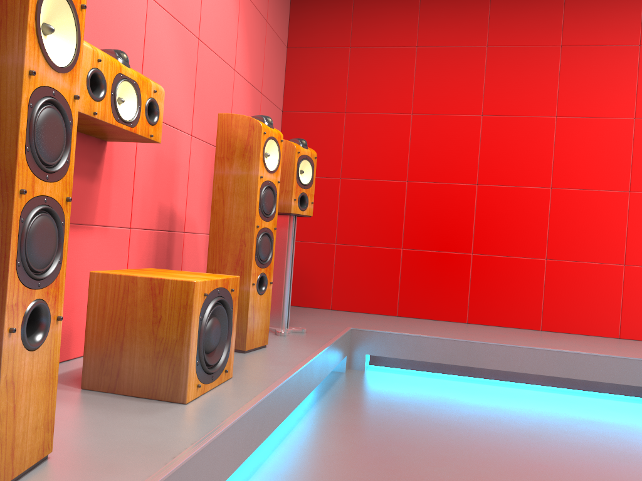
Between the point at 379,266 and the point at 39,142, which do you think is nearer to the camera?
the point at 39,142

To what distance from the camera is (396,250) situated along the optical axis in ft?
13.5

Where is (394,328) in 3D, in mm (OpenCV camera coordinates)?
(461, 551, 3476)

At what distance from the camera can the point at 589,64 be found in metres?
3.84

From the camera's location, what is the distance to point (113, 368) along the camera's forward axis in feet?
5.46

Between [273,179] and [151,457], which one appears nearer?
[151,457]

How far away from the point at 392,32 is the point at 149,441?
142 inches

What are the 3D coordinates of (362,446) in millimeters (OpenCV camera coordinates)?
(154, 770, 2080)

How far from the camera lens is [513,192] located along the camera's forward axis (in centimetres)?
394

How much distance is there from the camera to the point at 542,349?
312 centimetres

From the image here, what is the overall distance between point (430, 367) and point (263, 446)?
169 cm

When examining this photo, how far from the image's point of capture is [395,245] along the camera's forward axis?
162 inches

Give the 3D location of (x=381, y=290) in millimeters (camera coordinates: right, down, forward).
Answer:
(449, 374, 4123)

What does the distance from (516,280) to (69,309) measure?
2.97 m

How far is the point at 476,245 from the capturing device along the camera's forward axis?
3.98m

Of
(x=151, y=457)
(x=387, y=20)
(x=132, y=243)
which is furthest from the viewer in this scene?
(x=387, y=20)

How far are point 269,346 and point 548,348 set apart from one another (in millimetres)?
1604

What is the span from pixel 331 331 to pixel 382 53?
219 centimetres

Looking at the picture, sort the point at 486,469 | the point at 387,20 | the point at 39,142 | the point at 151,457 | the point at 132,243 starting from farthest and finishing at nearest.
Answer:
1. the point at 387,20
2. the point at 132,243
3. the point at 486,469
4. the point at 151,457
5. the point at 39,142

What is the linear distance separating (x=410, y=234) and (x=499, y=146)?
2.91ft

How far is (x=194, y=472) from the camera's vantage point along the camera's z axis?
1.27m

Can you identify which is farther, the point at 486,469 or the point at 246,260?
the point at 246,260

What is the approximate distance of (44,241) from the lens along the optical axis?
3.52ft
